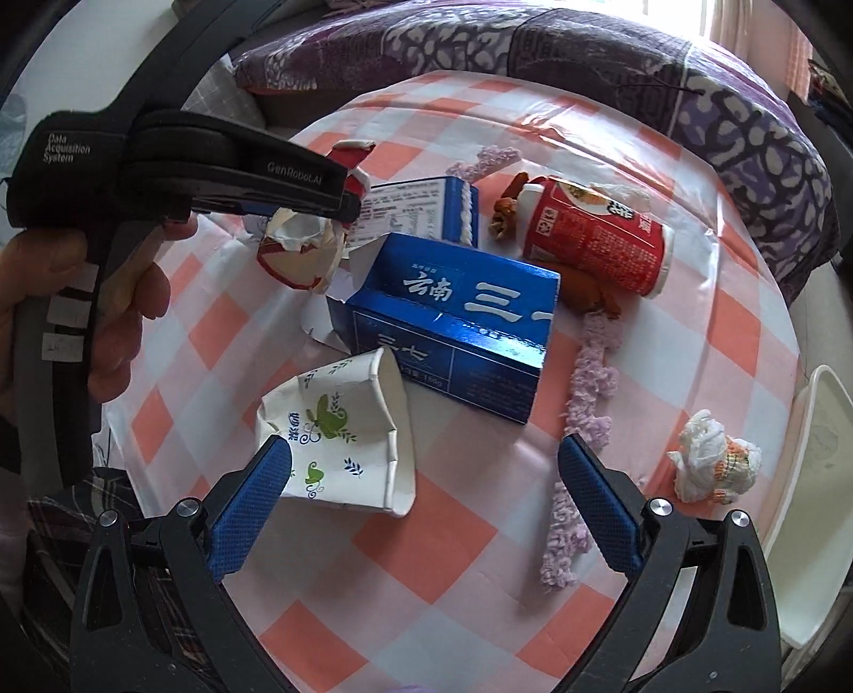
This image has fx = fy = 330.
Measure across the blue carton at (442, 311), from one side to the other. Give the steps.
Real size ≈ 7.8 cm
Edge pixels: (420, 384), (463, 246)
Apparent size = √((463 - 420)² + (384 - 246)²) = 145 px
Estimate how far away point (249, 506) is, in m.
0.075
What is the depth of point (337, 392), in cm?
15.4
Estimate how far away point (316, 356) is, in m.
0.203
